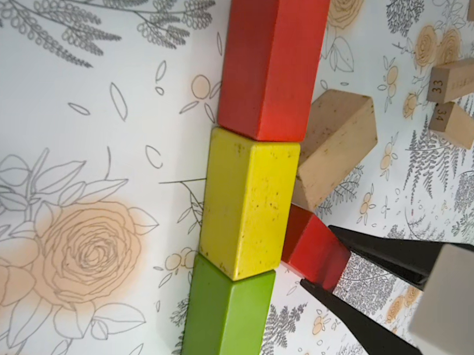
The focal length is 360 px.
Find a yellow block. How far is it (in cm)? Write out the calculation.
Location: (248, 190)
Edges: (232, 279), (255, 141)
Size in pixels = √((255 - 232)² + (279 - 141)²) = 140 px
Actual size ≈ 5.8 cm
Distance = focal length · actual size / size in pixels = 360 · 5.8 / 140 = 14.9 cm
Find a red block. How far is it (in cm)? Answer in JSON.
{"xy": [281, 4], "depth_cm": 13.2}
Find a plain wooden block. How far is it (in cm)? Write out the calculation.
Location: (338, 142)
Edges: (323, 200), (352, 93)
Size in pixels = √((352 - 323)² + (200 - 93)²) = 111 px
Actual size ≈ 5.7 cm
Distance = focal length · actual size / size in pixels = 360 · 5.7 / 111 = 18.5 cm
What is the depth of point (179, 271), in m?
0.177
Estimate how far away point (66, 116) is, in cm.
12.3
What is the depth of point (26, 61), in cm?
11.1
